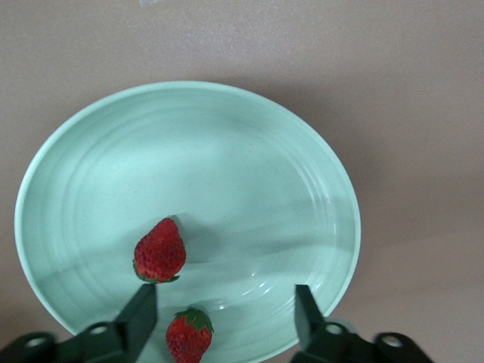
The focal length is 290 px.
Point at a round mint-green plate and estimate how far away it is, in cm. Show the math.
Location: (228, 151)
Edges: (14, 222), (360, 222)
Apparent size = 360 - 14 = 346 px
Actual size: about 19.1 cm
Depth = focal length * actual size / apparent size = 290 * 19.1 / 346 = 16.0 cm
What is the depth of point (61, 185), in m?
0.164
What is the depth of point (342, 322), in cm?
23.5
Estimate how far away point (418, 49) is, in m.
0.163
